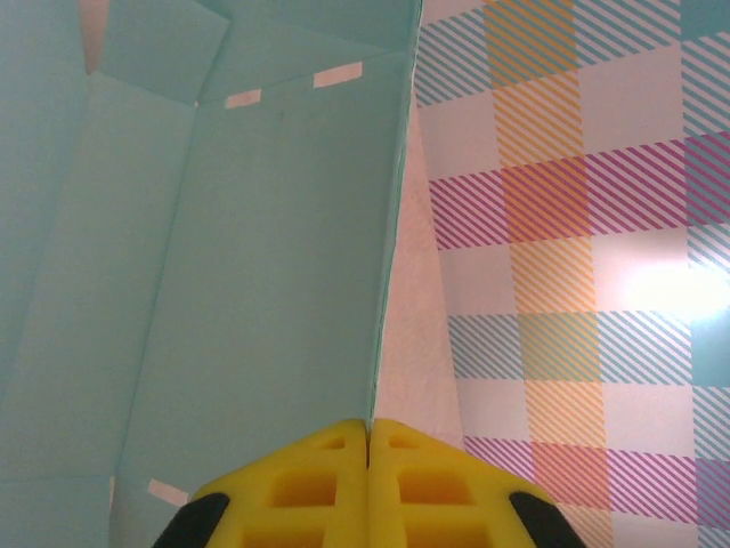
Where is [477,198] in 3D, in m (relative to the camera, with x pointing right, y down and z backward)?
(0.140, -0.092, -0.534)

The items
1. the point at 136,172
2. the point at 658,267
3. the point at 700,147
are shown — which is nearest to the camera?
the point at 136,172

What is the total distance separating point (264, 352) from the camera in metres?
0.149

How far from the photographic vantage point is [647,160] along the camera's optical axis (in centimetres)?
45.3

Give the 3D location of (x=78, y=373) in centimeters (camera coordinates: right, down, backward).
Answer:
(-10.6, 3.7, -16.7)

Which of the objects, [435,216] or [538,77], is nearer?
[538,77]

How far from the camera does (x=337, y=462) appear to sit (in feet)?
0.239

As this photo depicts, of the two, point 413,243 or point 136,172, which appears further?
point 413,243

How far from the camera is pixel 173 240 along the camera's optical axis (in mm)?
180

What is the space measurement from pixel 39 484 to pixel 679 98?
1.841ft

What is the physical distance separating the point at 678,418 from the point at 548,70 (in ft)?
1.348

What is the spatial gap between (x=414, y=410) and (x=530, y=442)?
0.229 metres

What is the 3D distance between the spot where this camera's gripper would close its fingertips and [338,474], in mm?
24

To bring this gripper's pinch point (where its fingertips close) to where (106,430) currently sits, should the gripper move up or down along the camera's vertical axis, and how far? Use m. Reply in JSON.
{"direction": "down", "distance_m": 0.025}

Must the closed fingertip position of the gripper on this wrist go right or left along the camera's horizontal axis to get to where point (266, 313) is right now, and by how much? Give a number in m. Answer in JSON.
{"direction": "left", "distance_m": 0.033}

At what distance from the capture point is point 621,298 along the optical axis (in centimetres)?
49.5

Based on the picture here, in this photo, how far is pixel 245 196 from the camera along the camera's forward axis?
0.164 meters

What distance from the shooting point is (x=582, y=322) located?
0.519m

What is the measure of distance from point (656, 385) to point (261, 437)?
20.34 inches

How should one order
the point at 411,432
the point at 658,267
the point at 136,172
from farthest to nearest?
the point at 658,267 → the point at 136,172 → the point at 411,432

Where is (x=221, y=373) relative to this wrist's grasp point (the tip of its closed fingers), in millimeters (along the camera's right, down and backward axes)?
(-50, -1, -64)

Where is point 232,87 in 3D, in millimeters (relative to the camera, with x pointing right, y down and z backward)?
(-51, -75, -177)

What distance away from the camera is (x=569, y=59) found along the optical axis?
0.461m

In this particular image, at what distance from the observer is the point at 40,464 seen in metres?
0.161

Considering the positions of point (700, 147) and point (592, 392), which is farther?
point (592, 392)

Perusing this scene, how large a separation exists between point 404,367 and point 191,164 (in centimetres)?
30.6

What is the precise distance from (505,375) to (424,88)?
0.369 m
